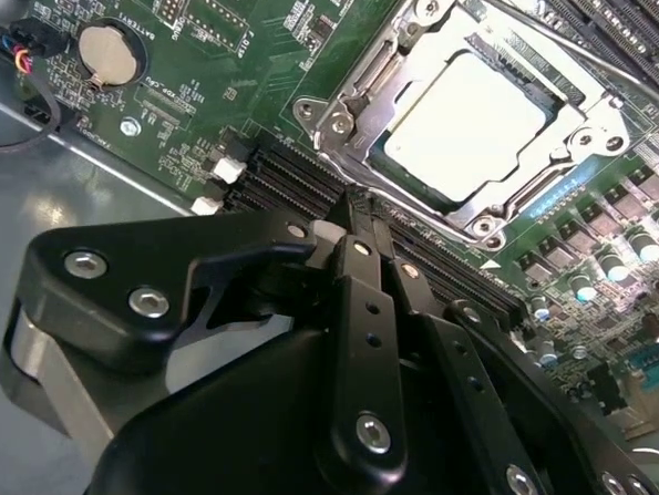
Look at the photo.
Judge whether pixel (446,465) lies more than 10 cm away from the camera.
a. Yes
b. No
b
